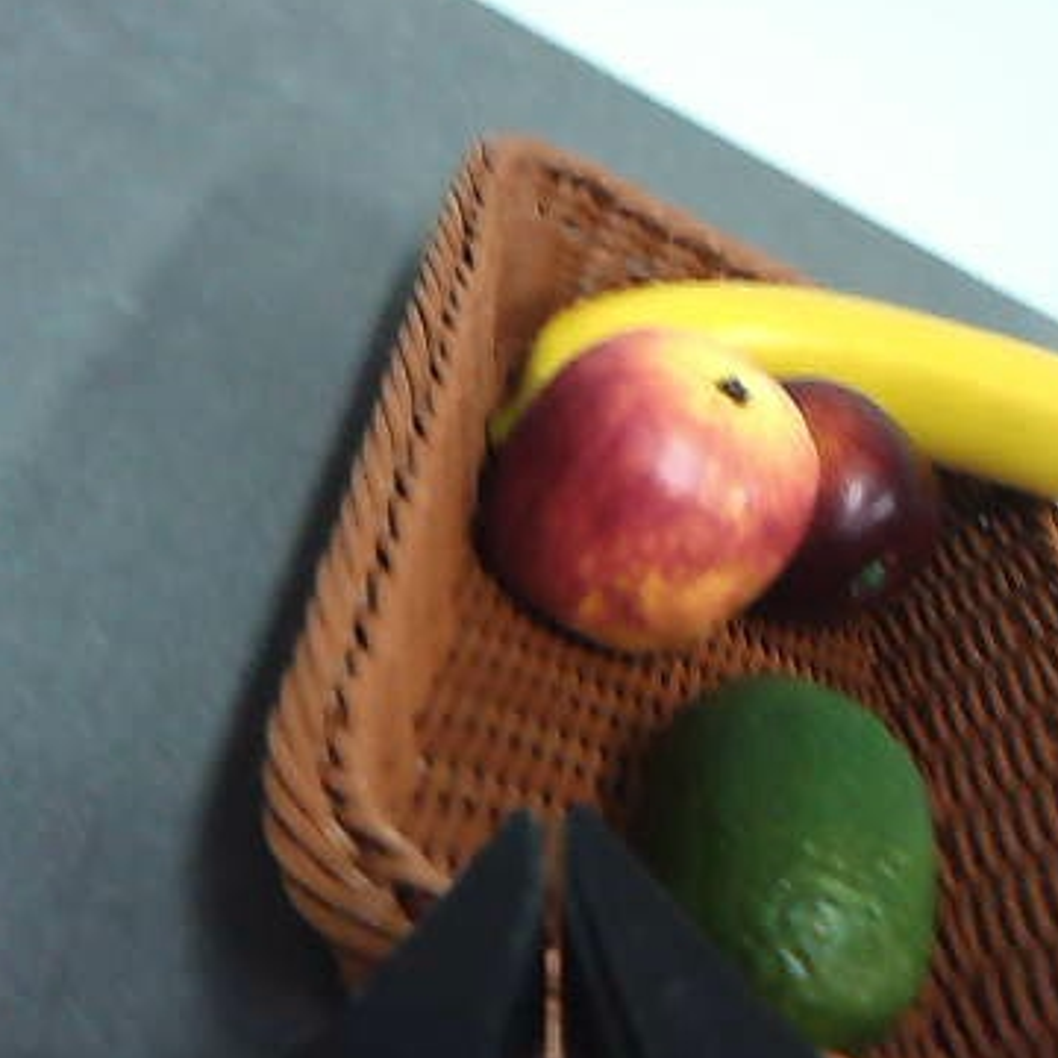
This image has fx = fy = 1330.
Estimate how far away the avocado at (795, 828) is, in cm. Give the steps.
True size: about 6.6 cm
Endpoints: (689, 708), (926, 977)
Apparent size = sqrt((926 - 689)^2 + (977 - 708)^2) = 359 px
Depth = focal length * true size / apparent size = 1330 * 6.6 / 359 = 24.5 cm
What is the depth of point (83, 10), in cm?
45.1
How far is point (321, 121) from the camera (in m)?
0.480
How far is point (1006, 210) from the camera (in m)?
0.722
